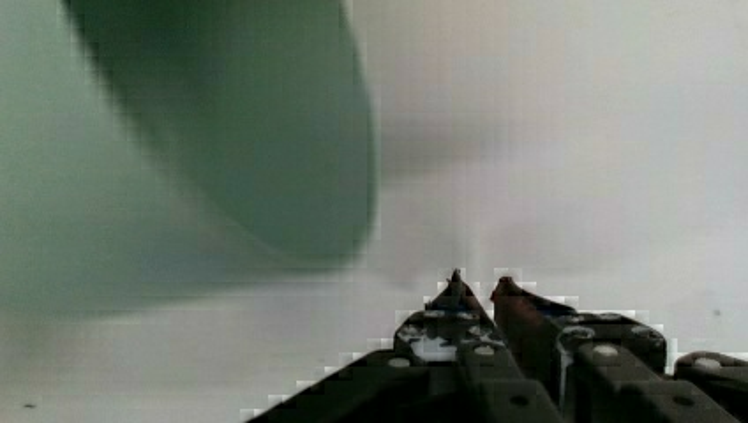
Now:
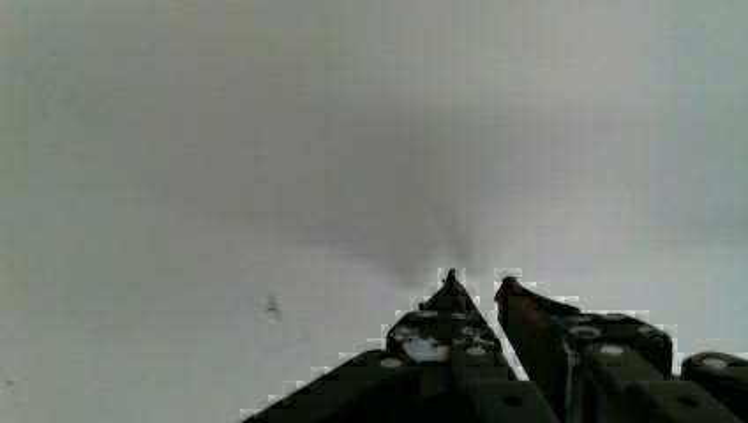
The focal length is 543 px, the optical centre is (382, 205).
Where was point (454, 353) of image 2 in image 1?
on the gripper
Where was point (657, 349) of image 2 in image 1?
on the gripper
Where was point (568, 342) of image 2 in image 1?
on the gripper
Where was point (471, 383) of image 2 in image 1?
on the gripper
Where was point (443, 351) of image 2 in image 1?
on the gripper
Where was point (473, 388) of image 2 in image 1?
on the gripper
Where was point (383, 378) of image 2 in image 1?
on the gripper
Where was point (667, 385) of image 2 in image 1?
on the gripper
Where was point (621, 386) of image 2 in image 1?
on the gripper
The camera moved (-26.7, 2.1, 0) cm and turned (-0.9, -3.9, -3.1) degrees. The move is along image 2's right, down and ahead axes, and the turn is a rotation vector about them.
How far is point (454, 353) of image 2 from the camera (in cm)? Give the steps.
In image 1: it moves with the camera, so can't triangulate
Depth ≈ 11.3 cm
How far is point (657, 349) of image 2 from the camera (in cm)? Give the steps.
In image 1: it moves with the camera, so can't triangulate
Depth ≈ 11.6 cm
